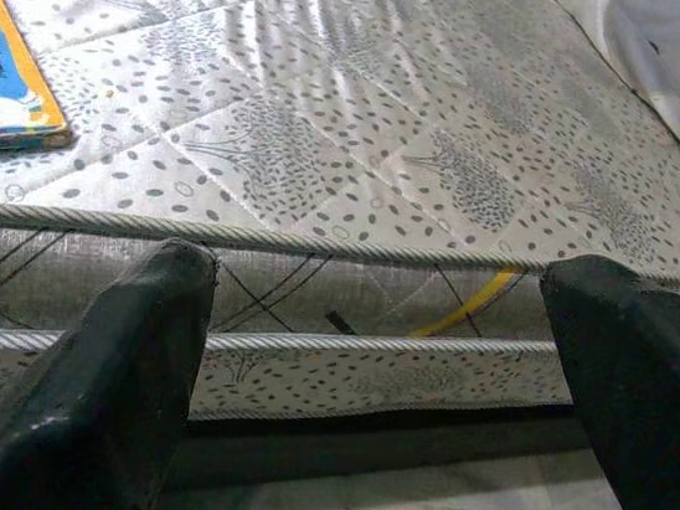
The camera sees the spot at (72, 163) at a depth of 28.8 cm.
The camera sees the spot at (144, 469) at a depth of 7.0 cm.
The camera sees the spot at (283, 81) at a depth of 40.2 cm.
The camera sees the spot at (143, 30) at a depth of 38.4 cm.
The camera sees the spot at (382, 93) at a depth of 44.1 cm.
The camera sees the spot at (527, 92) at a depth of 55.1 cm.
